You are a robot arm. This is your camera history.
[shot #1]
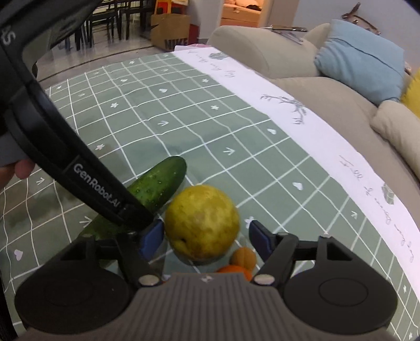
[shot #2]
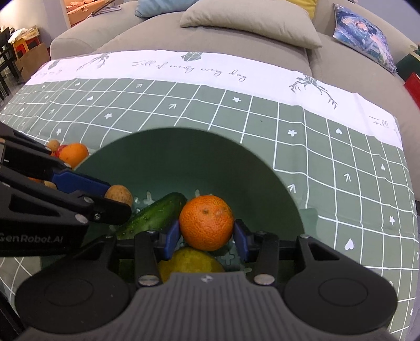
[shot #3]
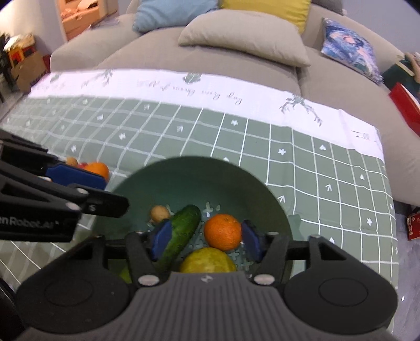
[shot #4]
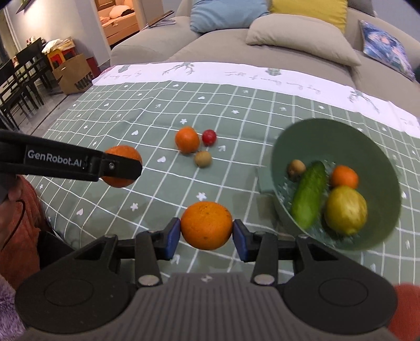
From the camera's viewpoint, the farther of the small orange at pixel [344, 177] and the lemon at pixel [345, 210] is the small orange.
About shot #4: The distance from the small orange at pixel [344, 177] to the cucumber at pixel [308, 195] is 9.2cm.
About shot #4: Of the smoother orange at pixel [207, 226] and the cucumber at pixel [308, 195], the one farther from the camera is the cucumber.
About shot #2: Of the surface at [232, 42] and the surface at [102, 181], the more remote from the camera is the surface at [232, 42].
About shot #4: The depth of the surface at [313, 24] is 54.9cm.
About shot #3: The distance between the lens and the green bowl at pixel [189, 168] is 22.2cm.
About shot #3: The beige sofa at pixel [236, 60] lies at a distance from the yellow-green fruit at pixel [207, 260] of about 56.1cm.
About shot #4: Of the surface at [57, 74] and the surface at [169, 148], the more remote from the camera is the surface at [57, 74].
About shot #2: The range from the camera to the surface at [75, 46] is 50.0cm.
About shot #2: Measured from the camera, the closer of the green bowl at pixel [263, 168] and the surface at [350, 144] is the green bowl at pixel [263, 168].
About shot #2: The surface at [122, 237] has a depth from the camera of 14.3cm.
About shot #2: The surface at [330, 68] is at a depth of 41.1cm.
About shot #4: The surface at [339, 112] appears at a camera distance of 37.1cm.
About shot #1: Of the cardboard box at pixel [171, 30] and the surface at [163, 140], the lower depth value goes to the surface at [163, 140].
